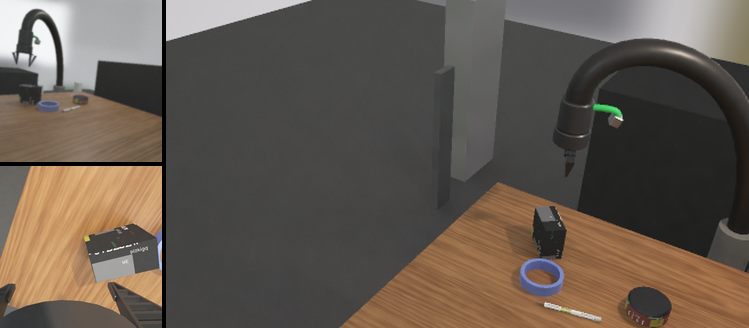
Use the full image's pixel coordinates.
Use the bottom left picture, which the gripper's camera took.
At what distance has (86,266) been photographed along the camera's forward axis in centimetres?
33.1

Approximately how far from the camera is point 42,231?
11.71 inches

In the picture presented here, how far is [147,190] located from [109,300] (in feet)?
0.753

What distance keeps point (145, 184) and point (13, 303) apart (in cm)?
34.9

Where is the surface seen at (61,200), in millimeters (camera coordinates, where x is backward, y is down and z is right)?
(-279, -80, -34)

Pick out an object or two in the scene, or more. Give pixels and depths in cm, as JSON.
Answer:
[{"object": "box", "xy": [122, 252], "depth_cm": 23.2}]

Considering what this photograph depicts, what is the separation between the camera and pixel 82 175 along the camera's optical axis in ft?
0.878

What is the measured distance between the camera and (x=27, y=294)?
0.346 meters

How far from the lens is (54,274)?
0.332 m

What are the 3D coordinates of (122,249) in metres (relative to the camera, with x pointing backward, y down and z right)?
(-0.231, 0.004, 0.056)

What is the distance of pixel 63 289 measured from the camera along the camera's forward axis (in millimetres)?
348

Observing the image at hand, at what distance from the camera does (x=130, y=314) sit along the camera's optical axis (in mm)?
103

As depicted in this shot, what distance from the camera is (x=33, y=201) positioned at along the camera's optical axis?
0.276 m
